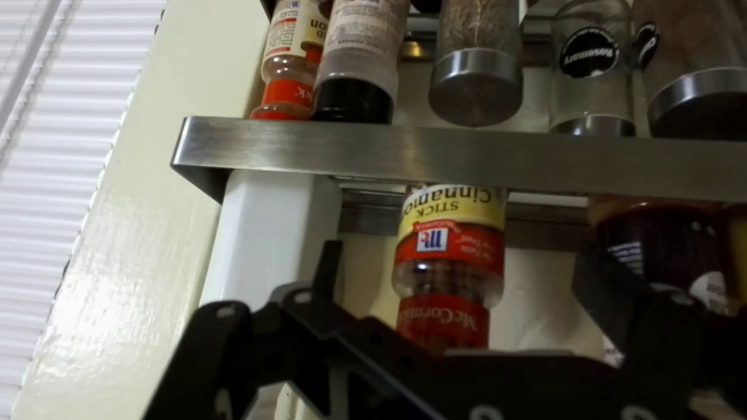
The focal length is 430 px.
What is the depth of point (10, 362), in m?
0.337
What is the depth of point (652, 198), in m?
0.164
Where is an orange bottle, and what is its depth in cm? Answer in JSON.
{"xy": [450, 256], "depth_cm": 15.8}
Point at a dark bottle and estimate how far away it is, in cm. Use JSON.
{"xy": [659, 245], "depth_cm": 16.7}
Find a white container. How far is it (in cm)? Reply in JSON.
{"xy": [262, 239], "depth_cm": 19.2}
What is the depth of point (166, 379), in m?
0.085
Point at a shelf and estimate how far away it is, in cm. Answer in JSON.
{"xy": [397, 154], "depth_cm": 17.7}
